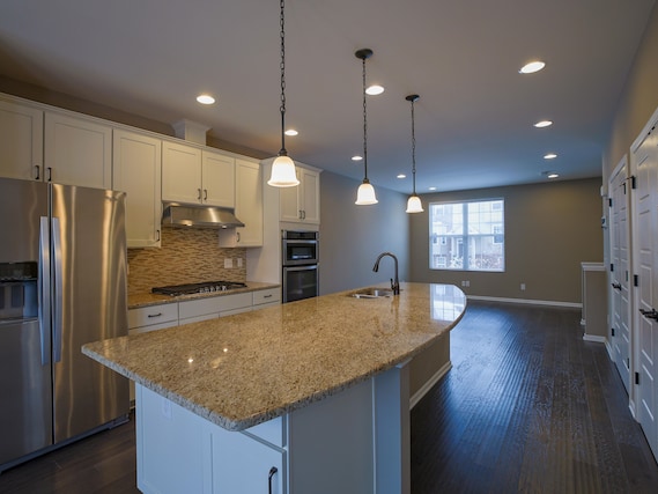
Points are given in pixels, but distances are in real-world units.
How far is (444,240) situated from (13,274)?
26.9 feet

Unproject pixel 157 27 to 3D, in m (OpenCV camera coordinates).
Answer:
(-0.99, -1.27, 2.00)

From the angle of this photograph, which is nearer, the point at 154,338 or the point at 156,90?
the point at 154,338

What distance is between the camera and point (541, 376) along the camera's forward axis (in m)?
3.59

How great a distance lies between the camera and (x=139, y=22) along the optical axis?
76.7 inches

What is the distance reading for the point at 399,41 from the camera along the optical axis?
223 cm

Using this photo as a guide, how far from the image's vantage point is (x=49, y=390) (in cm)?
221

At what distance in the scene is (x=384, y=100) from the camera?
3.11 metres

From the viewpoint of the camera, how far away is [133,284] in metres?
3.24

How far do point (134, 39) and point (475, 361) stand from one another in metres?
4.26

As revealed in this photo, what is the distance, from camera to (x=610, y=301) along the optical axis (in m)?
4.35

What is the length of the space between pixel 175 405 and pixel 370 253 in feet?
19.6

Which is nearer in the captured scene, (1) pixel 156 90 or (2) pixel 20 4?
(2) pixel 20 4

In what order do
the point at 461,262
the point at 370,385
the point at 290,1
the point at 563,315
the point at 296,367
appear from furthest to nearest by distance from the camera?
the point at 461,262
the point at 563,315
the point at 290,1
the point at 370,385
the point at 296,367

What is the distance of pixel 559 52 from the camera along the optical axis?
2.43 metres

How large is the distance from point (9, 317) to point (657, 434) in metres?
3.99

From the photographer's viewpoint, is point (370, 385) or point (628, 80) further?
point (628, 80)

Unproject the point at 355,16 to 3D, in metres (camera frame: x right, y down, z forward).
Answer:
(0.15, -1.28, 1.98)

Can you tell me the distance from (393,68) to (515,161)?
380 centimetres

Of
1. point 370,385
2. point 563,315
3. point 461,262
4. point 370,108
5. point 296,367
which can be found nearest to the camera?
point 296,367

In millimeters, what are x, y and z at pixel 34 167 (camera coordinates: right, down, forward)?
(-2060, -556, 2374)

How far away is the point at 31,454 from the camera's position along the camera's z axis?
216 centimetres

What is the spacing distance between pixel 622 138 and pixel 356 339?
3153mm
